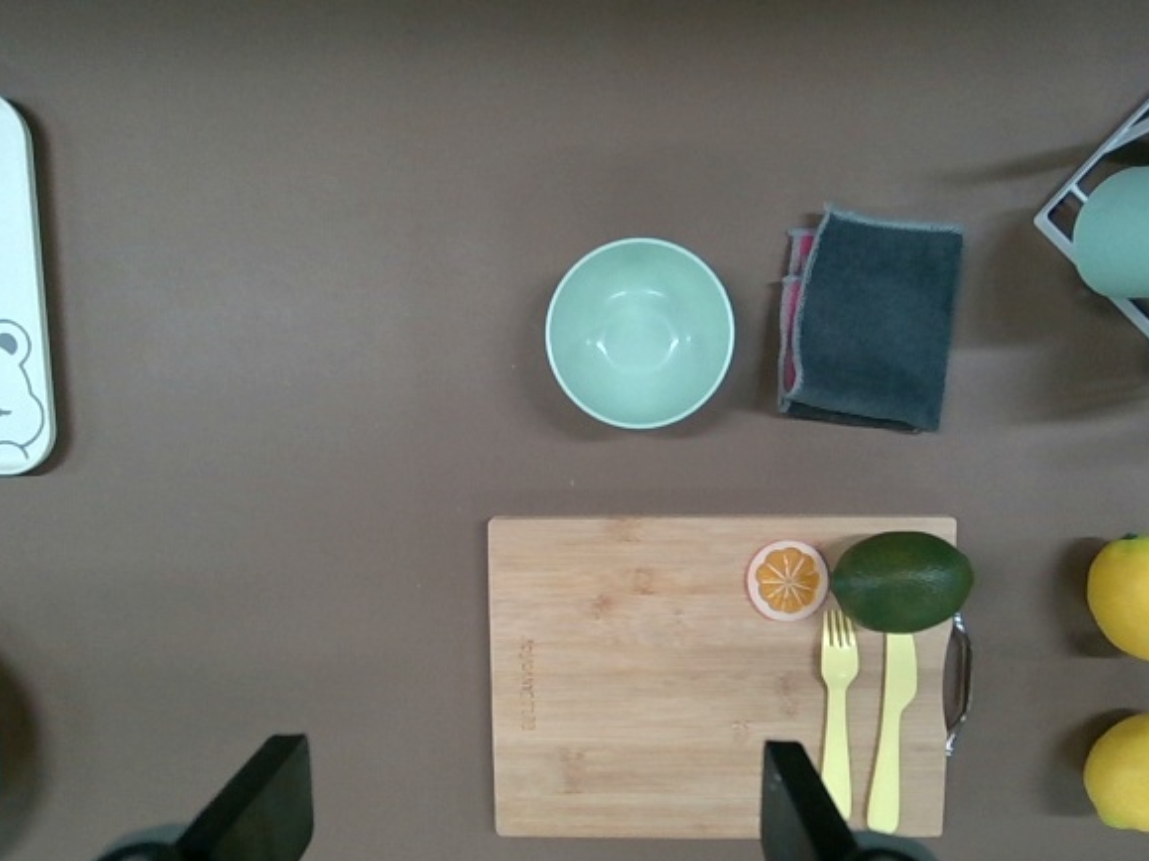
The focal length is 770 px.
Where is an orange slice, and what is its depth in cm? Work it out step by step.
Location: (790, 570)
Opposite edges: (787, 540), (787, 619)
Size in pixels = 619 − 540 = 79 px
Physical size ≈ 5.6 cm
Depth = focal length × physical size ÷ size in pixels = 770 × 5.6 ÷ 79 = 54.6 cm
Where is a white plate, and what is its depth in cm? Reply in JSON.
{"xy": [4, 411], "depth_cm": 55.3}
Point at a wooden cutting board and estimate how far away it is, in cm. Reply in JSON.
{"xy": [643, 683], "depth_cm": 55.0}
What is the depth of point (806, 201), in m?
0.527
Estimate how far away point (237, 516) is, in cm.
56.1
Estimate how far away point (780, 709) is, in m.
0.549
